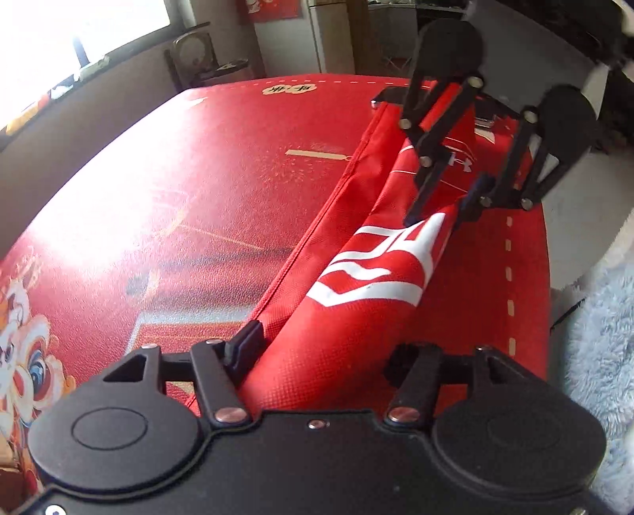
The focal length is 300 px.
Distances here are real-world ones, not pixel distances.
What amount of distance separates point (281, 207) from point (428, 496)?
0.243m

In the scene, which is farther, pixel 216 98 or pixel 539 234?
pixel 216 98

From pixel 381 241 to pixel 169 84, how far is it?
5.628ft

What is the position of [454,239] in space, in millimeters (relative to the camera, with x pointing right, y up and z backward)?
(102, 14, -205)

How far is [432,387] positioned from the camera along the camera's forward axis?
0.075 m

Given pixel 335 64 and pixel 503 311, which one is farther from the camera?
pixel 335 64

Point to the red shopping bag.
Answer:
(357, 273)

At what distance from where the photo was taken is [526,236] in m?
0.195

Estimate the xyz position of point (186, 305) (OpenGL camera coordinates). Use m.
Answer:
(-0.098, -0.035, -0.205)

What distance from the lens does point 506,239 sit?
197 millimetres

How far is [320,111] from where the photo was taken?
15.10 inches

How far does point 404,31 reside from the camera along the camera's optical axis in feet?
7.644

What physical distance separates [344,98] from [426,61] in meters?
0.299

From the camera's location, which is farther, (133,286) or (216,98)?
(216,98)

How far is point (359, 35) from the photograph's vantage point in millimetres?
1655

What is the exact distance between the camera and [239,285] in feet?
0.688

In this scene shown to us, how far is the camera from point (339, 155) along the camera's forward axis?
0.300 m

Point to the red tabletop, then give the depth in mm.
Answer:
(167, 222), 277 mm

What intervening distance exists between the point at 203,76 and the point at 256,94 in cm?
122.1
